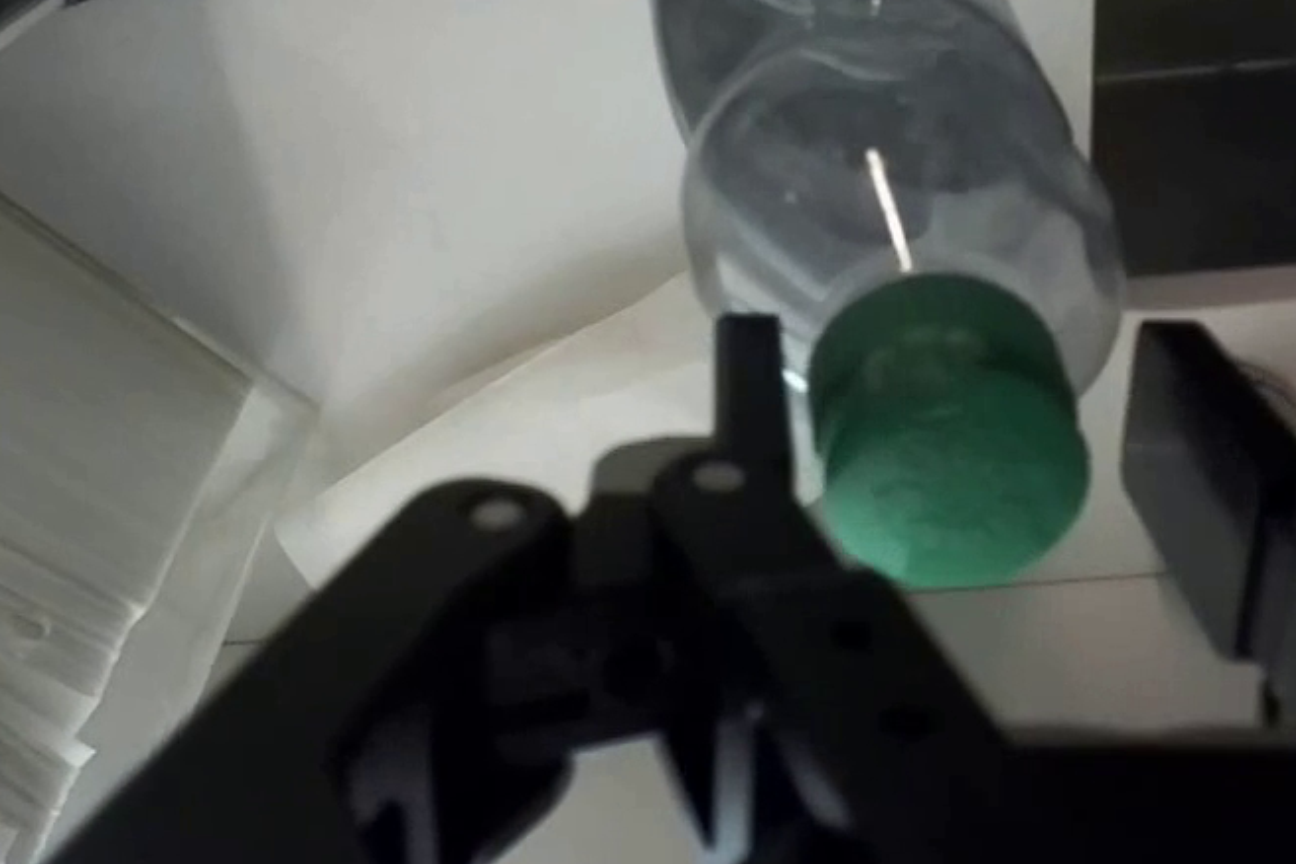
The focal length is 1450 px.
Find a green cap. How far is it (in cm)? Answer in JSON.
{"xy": [943, 405], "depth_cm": 14.7}
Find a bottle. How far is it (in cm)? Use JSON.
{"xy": [898, 217], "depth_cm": 17.5}
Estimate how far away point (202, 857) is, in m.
0.08
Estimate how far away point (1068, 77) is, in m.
0.37
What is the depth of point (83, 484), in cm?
34.3
